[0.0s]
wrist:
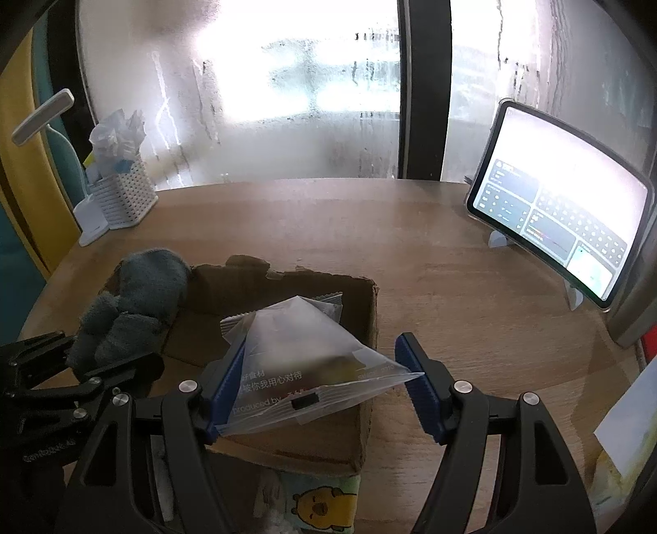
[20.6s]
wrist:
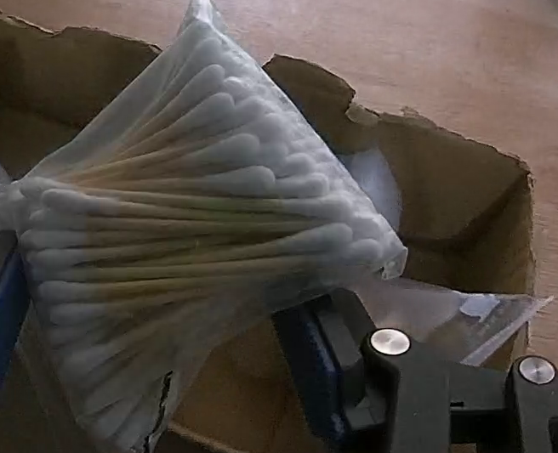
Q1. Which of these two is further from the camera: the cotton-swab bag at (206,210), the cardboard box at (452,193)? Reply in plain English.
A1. When the cotton-swab bag at (206,210) and the cardboard box at (452,193) are compared by camera distance, the farther is the cardboard box.

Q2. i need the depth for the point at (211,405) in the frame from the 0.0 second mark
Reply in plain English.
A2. The camera sees the point at (211,405) in the frame from the 0.0 second mark at a depth of 0.066 m.

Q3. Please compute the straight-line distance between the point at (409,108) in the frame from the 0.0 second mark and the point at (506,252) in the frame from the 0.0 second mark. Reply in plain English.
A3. The direct distance between the point at (409,108) in the frame from the 0.0 second mark and the point at (506,252) in the frame from the 0.0 second mark works out to 0.265 m.

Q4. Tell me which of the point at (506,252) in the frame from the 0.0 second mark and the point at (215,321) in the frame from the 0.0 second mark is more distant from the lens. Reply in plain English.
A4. In terms of distance to the camera, between the point at (506,252) in the frame from the 0.0 second mark and the point at (215,321) in the frame from the 0.0 second mark the larger belongs to the point at (506,252) in the frame from the 0.0 second mark.

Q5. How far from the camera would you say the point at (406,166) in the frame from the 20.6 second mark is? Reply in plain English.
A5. Along the camera's viewing axis, the point at (406,166) in the frame from the 20.6 second mark is 0.199 m out.

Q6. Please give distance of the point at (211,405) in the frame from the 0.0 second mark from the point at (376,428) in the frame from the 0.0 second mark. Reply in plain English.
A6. The distance separating the point at (211,405) in the frame from the 0.0 second mark and the point at (376,428) in the frame from the 0.0 second mark is roughly 0.138 m.

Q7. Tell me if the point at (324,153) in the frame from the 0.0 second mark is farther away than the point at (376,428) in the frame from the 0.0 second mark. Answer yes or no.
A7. yes

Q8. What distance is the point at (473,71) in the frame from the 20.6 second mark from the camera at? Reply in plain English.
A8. In camera coordinates, the point at (473,71) in the frame from the 20.6 second mark has a depth of 0.312 m.

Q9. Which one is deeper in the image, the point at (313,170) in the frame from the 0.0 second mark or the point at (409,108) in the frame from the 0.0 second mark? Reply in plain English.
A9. Measured from the camera, the farther of the point at (409,108) in the frame from the 0.0 second mark and the point at (313,170) in the frame from the 0.0 second mark is the point at (313,170) in the frame from the 0.0 second mark.

